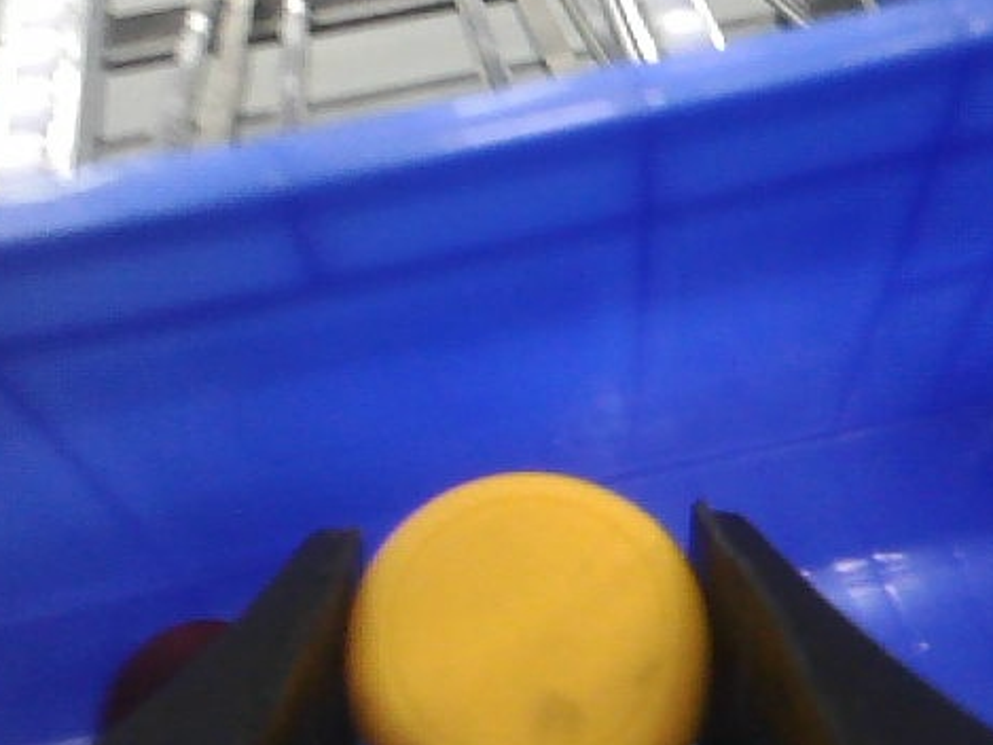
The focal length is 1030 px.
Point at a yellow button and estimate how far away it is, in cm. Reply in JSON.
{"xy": [528, 644], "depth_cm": 9.9}
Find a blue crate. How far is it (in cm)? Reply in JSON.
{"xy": [839, 280], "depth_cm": 25.5}
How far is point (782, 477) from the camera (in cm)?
32.3
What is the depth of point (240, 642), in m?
0.089
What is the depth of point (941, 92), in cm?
21.3
